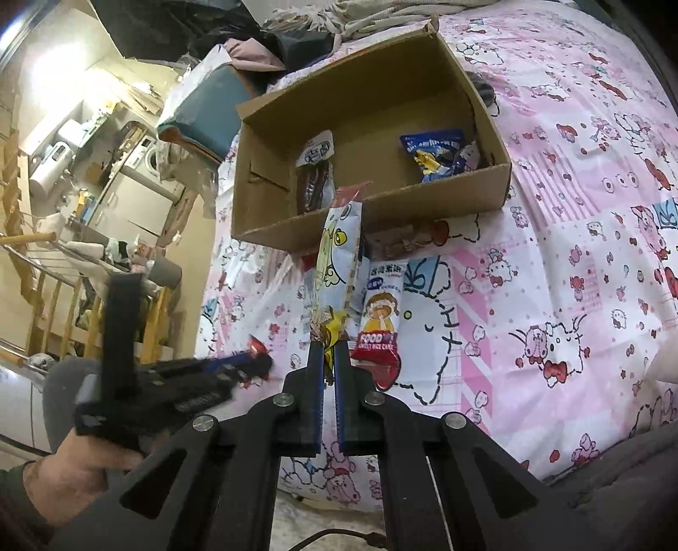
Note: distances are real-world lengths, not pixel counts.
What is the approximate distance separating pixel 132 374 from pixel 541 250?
330 millimetres

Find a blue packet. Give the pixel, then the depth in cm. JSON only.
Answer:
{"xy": [437, 155], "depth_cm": 22.5}

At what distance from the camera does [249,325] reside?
33.9cm

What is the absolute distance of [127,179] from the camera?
195.0 cm

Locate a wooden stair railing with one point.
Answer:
[51,297]

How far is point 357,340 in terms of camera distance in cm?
22.4

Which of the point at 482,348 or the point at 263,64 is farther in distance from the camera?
the point at 263,64

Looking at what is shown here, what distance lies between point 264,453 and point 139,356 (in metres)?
1.70

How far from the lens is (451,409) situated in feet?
0.57

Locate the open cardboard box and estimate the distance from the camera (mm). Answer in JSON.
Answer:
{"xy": [382, 216], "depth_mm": 237}

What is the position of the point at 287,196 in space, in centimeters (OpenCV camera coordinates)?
(-6.0, -12.7, 37.1)

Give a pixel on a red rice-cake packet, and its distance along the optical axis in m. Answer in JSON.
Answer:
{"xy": [379, 326], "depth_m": 0.216}

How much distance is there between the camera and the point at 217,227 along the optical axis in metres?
0.55

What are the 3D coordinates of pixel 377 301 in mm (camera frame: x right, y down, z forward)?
(44, 17, 230)

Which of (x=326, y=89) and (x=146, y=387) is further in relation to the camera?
(x=326, y=89)

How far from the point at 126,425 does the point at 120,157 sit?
3089 millimetres

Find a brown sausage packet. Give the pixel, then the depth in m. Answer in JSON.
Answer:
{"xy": [316, 180], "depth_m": 0.325}

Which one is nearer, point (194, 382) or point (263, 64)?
point (194, 382)

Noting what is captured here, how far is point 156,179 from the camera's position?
7.227 ft

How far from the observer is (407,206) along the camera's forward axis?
21.2cm

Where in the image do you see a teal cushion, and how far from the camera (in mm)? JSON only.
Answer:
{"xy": [204, 115], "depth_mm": 537}

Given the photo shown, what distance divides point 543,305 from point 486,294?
54 millimetres

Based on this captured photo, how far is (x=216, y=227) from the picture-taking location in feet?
1.82
